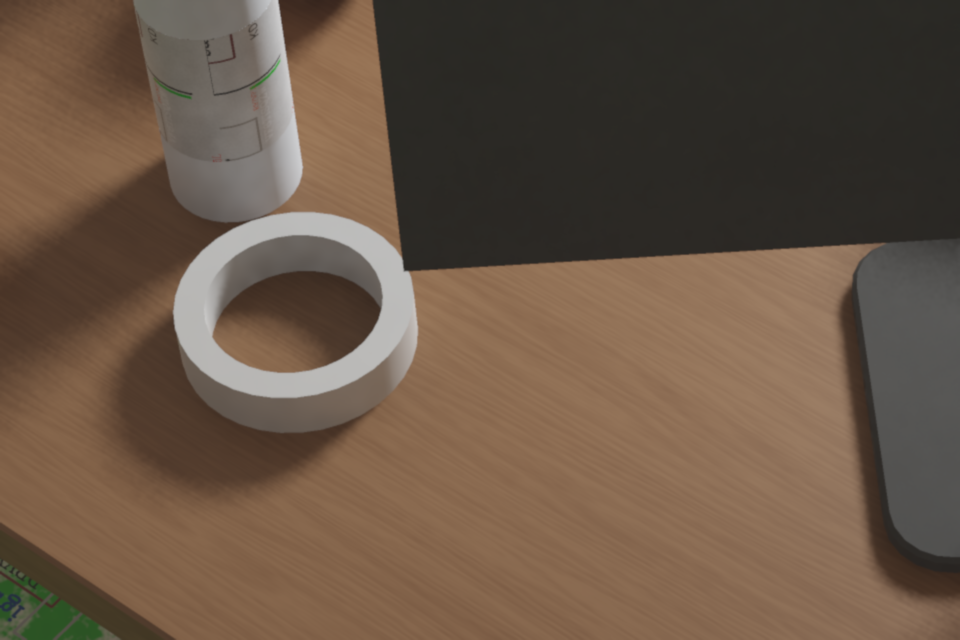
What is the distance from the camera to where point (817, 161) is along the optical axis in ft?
3.704

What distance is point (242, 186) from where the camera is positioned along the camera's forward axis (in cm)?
132.3

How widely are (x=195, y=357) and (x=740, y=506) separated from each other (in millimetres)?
235

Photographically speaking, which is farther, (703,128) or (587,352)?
(587,352)

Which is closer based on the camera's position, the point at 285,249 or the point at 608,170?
the point at 608,170

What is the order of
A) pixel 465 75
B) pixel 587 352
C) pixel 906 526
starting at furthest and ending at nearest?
pixel 587 352 > pixel 906 526 > pixel 465 75

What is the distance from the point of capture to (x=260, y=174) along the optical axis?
1322 millimetres

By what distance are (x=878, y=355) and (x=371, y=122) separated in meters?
0.266

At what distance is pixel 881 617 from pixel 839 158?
0.190 meters

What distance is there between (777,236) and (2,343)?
0.353 m

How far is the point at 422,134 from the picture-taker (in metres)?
1.111

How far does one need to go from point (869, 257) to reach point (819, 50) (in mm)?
227

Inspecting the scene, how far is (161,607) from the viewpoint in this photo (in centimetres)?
121.2

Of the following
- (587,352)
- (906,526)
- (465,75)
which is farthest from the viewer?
(587,352)

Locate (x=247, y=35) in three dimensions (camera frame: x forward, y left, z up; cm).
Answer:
(125.9, 9.7, 11.9)

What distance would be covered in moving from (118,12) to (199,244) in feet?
0.507

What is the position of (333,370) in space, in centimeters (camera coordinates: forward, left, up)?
(125.3, 6.1, -2.1)

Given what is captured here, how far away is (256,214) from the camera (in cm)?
134.0

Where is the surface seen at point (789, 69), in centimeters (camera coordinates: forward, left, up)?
(109.0, -11.2, 9.1)

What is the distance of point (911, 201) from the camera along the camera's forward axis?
1.148m

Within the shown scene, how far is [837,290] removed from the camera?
1.297 m

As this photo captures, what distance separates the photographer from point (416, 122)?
1.106 metres
